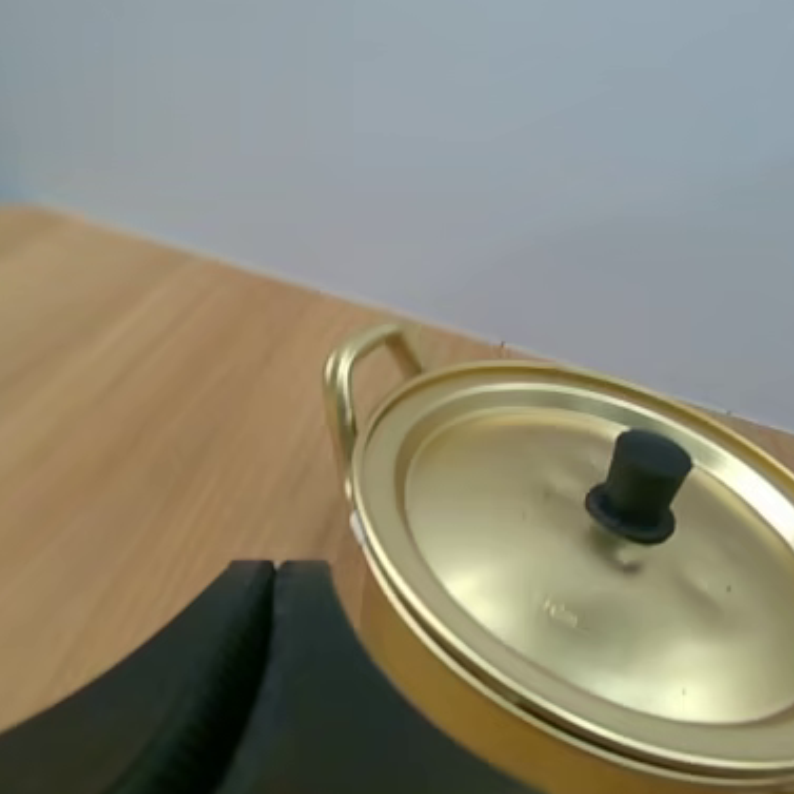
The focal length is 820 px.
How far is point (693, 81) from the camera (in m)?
0.399
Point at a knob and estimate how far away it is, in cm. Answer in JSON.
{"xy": [641, 485], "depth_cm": 23.5}
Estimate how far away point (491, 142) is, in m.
0.437
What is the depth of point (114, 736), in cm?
6.6
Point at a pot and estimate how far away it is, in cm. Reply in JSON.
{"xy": [565, 771], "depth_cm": 20.5}
